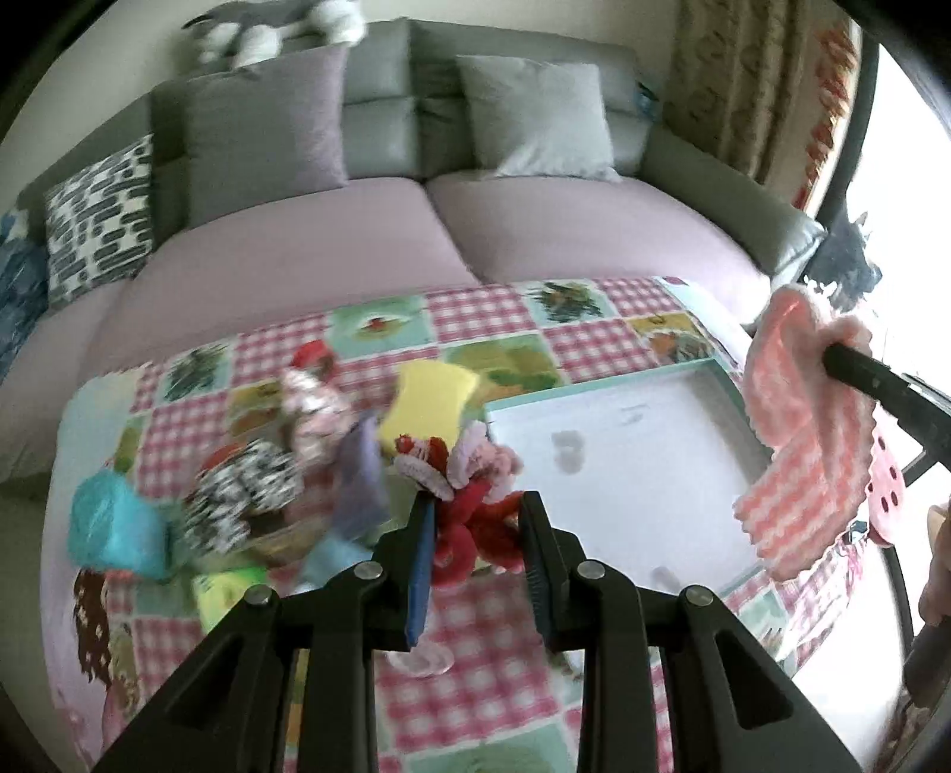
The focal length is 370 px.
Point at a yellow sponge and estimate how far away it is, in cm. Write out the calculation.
Location: (434, 390)
Endpoints: (395, 400), (459, 421)
Apparent span = √((459 - 395)² + (421 - 400)²) = 67 px
Real span ≈ 6.0 cm
Depth = focal length × real span / apparent span = 370 × 6.0 / 67 = 33.1 cm
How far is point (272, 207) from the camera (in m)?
0.623
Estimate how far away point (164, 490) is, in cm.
26.7
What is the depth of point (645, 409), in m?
0.354
